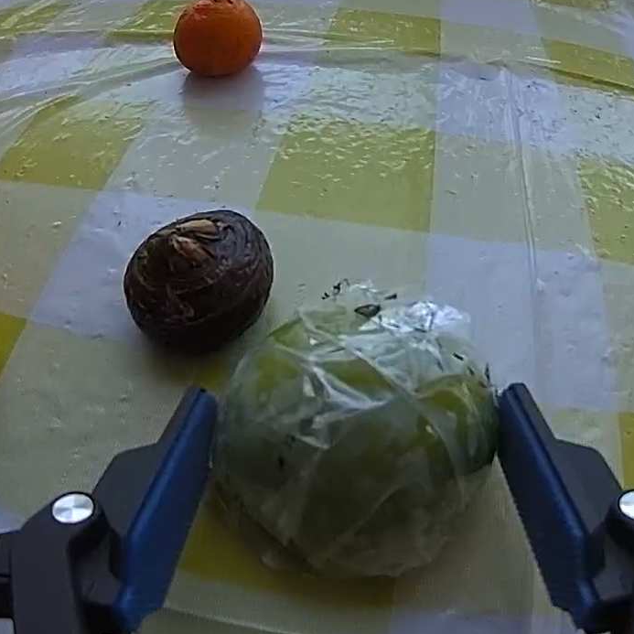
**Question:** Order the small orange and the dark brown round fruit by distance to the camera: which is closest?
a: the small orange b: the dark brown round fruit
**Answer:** b: the dark brown round fruit

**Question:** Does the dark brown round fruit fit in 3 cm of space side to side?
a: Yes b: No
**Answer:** b: No

